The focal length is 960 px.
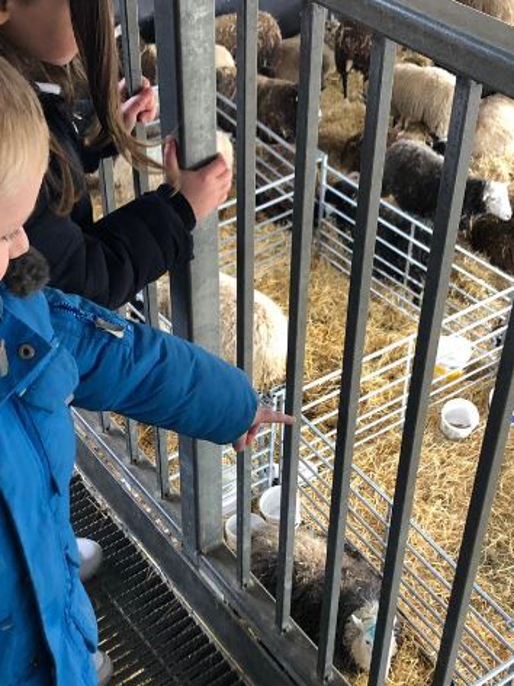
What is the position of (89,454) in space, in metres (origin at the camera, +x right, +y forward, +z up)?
(-0.38, 2.16, -0.25)

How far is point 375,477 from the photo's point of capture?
3279 mm

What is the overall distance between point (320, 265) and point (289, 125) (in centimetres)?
111

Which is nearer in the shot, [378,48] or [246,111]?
[378,48]

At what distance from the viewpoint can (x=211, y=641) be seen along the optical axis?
73.6 inches

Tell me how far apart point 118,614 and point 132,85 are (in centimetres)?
103

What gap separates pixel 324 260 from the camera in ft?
14.3

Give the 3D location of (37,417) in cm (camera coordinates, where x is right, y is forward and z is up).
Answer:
(-26, 114, -9)

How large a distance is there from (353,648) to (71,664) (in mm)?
1343

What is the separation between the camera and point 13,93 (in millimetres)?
945

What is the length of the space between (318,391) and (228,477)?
87 centimetres

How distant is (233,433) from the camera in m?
1.46

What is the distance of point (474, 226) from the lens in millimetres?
4314

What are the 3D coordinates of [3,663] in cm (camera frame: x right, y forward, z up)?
(-31, 116, -39)

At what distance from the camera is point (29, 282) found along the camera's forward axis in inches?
44.5

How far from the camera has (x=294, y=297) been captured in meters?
1.26

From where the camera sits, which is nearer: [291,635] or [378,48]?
[378,48]

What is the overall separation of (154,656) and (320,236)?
2.70 m

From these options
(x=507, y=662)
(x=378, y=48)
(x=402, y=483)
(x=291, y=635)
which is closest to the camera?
(x=378, y=48)

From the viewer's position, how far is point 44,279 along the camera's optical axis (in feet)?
3.77

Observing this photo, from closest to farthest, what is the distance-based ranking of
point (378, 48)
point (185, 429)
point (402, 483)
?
point (378, 48) → point (402, 483) → point (185, 429)

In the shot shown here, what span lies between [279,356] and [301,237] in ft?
7.19
